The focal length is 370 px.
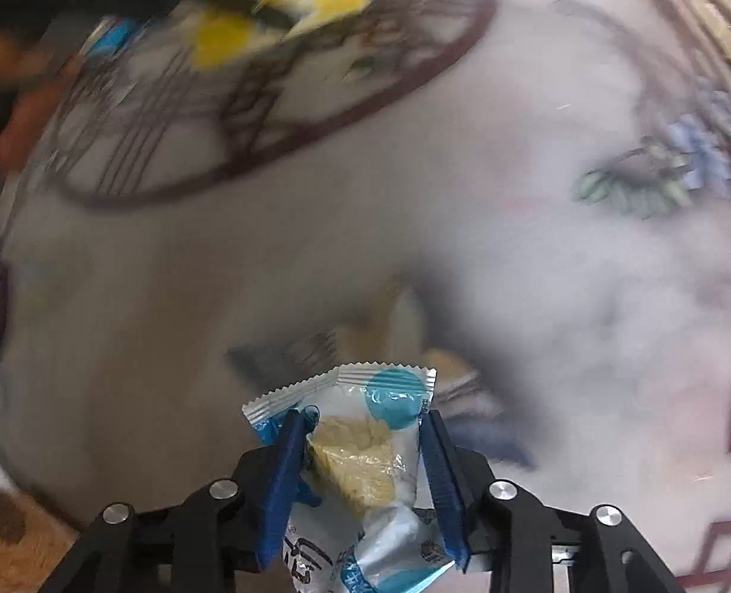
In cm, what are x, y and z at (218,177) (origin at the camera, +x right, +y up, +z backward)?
(-7.4, 6.2, -16.8)

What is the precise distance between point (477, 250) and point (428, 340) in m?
0.040

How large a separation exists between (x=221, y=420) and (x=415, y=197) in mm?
121

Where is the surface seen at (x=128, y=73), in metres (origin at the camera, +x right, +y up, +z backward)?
(-0.207, 0.206, -0.230)

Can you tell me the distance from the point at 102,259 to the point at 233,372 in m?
0.115

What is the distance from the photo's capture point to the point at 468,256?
0.452 ft

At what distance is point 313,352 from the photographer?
13.6 centimetres

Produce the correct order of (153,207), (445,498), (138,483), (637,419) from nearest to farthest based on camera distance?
1. (445,498)
2. (637,419)
3. (138,483)
4. (153,207)

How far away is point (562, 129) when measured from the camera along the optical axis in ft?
0.489

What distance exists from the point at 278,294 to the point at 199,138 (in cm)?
11.3

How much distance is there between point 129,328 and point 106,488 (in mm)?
85

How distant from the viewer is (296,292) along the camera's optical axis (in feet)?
0.473

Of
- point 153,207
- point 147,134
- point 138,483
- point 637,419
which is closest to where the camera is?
point 637,419

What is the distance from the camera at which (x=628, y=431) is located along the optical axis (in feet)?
0.357

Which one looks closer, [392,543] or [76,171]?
[392,543]

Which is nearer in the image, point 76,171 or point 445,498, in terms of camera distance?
point 445,498

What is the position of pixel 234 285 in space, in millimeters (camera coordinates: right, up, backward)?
(-56, 6, -149)

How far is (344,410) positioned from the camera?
0.371 ft

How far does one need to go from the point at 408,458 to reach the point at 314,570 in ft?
0.154

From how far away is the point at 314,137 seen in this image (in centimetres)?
16.5

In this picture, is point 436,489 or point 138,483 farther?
point 138,483

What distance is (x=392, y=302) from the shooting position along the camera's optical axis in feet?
0.450

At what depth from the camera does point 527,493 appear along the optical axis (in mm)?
69
